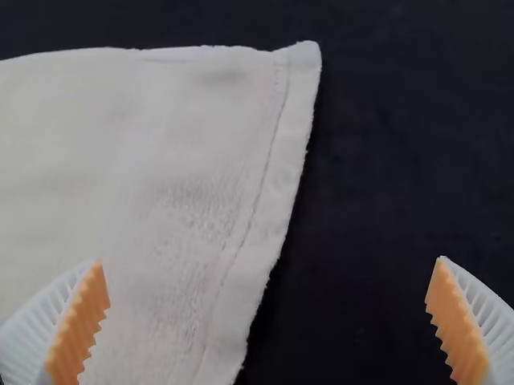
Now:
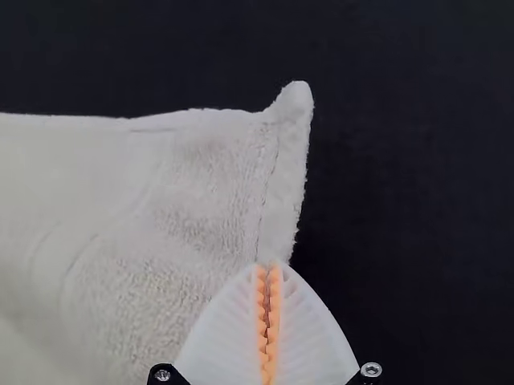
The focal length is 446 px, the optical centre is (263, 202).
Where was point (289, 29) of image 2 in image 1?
out of view
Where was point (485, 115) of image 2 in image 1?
[464, 41]
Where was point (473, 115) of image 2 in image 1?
[451, 42]
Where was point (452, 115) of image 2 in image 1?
[429, 43]
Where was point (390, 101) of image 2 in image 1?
[361, 35]
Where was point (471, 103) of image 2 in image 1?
[447, 30]
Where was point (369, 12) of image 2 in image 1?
out of view
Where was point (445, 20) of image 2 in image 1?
out of view
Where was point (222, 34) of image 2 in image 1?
out of view
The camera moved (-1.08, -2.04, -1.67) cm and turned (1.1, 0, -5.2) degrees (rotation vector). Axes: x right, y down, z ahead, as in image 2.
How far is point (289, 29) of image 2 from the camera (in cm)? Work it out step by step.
In image 1: out of view, so can't triangulate
Estimated depth: about 24.6 cm
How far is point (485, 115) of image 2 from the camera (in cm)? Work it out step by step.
In image 1: (464, 41)
Lens distortion: too large to triangulate
Estimated depth: about 19.5 cm
